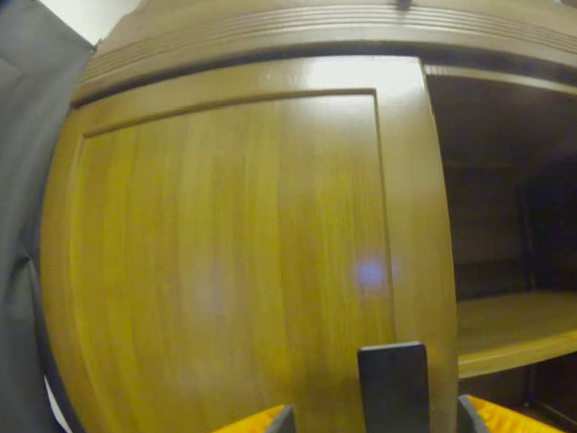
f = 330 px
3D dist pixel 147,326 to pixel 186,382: 4 cm
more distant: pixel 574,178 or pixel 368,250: pixel 574,178
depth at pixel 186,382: 15 cm
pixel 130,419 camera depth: 16 cm
